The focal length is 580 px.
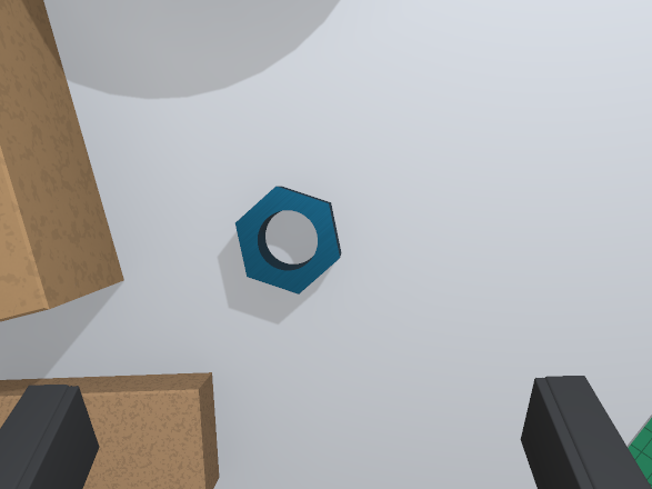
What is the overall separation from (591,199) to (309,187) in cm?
10.0

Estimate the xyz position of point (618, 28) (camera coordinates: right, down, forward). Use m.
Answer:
(0.101, -0.074, 0.199)

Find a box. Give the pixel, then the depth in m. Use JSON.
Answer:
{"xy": [132, 435], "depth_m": 0.201}

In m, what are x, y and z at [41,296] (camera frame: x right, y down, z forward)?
(-0.079, 0.014, 0.163)

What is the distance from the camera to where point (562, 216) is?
20.6 cm

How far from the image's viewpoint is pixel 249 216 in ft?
0.641

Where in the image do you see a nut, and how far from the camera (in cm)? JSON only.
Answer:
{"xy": [261, 253], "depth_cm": 19.7}

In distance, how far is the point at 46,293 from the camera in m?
0.165

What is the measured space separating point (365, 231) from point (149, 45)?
102 mm

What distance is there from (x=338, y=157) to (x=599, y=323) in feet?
0.365

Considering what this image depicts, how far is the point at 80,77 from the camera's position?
0.211 m

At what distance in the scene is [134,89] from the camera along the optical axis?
211 mm

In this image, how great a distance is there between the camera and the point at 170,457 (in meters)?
0.201

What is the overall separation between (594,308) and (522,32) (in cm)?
10.1

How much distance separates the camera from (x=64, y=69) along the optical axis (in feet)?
0.693

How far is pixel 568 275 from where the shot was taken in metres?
0.208
